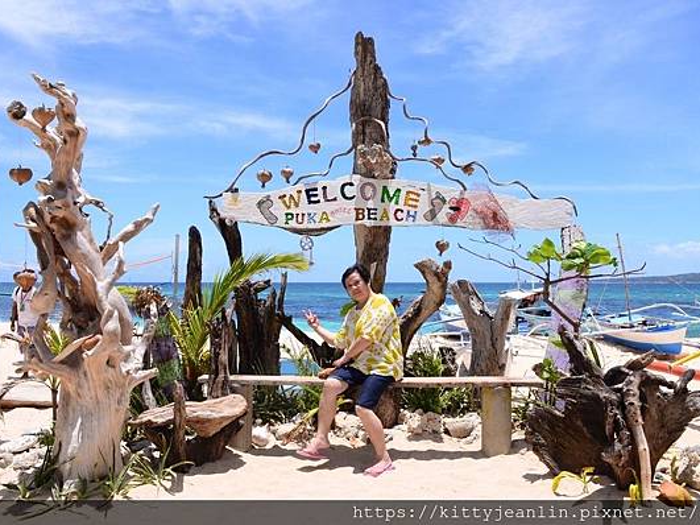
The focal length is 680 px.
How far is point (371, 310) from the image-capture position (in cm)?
537

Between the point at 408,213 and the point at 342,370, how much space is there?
2.02 metres

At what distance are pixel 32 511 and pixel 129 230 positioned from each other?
194 cm

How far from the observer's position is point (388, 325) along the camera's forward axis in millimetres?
5385

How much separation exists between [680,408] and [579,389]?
65 centimetres

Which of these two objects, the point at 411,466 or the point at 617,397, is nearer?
the point at 617,397

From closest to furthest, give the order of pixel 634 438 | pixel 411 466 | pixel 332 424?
1. pixel 634 438
2. pixel 411 466
3. pixel 332 424

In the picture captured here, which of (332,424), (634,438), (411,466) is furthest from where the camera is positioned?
(332,424)

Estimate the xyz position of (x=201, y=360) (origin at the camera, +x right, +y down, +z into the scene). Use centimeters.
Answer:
(-136, 90, 627)

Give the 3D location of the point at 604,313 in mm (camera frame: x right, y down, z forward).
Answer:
(15310, 3053, 40577)

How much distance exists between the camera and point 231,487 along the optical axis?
4.77 metres

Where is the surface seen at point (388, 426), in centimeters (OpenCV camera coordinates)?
(37, 157, 651)

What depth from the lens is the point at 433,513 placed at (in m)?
4.22

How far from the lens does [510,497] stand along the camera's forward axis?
4448mm

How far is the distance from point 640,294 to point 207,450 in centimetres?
6388

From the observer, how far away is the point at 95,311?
481 cm

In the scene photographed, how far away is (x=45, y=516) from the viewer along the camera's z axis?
13.6ft

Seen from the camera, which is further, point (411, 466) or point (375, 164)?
point (375, 164)

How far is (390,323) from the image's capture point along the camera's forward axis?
541 cm

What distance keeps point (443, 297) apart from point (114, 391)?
3297 millimetres

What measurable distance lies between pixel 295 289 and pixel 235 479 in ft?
213

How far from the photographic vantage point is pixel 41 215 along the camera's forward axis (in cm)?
457

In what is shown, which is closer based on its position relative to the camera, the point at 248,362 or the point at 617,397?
the point at 617,397
